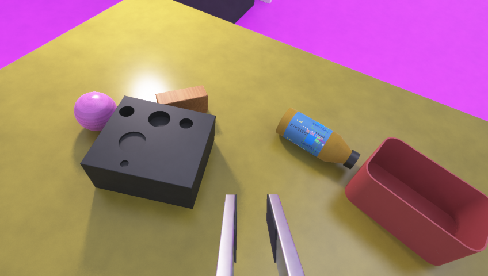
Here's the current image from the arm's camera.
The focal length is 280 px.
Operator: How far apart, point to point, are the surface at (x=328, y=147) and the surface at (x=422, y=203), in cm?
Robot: 18
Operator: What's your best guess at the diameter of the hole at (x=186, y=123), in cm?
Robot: 2
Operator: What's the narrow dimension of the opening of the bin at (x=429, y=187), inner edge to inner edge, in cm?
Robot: 10
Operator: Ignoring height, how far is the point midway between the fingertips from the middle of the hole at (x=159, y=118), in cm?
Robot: 23
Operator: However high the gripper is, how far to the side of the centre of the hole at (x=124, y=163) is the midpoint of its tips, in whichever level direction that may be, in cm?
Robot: 19
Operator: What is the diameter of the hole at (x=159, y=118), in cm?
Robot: 3
